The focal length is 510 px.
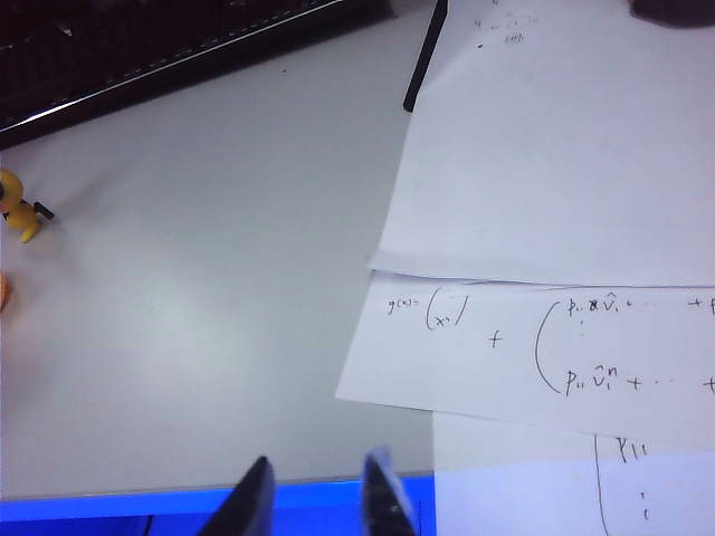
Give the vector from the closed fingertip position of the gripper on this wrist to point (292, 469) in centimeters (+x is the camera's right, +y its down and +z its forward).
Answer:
(-1.8, 4.0, 9.7)

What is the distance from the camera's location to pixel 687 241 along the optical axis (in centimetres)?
21.2

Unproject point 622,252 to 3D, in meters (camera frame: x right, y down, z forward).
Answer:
(0.110, -0.006, 0.216)

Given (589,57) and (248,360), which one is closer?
(248,360)

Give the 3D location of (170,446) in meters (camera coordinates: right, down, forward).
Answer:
(-0.080, 0.075, 0.212)

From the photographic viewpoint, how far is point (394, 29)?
412 millimetres

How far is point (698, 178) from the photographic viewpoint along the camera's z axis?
23.2 centimetres

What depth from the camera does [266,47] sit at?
1.409 ft

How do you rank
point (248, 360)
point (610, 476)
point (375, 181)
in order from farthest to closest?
point (375, 181) > point (248, 360) > point (610, 476)

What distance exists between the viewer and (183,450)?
0.688ft

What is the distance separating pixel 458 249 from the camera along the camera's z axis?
0.24m

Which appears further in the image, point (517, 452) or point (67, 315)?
point (67, 315)

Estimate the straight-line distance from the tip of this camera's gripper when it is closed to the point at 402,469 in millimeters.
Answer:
96

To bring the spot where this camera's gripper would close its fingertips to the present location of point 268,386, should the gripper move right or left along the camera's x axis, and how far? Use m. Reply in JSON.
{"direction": "left", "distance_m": 0.032}

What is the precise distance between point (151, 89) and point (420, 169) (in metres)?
0.28

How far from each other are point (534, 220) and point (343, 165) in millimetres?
122

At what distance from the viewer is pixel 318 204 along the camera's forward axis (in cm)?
29.1

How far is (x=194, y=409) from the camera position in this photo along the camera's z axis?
0.726 feet

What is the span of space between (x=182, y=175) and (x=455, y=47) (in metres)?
0.21

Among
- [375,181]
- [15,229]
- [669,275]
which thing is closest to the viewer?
[669,275]

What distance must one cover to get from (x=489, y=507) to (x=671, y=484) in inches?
2.20

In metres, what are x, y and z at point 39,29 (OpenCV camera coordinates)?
(-0.355, -0.260, 0.555)

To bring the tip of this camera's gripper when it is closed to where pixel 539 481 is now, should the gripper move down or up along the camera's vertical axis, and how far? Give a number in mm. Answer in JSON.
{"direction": "down", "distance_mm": 34}

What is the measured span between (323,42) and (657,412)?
377 mm

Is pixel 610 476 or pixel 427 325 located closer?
pixel 610 476

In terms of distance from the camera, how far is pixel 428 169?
0.941ft

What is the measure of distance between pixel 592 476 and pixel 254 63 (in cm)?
40.3
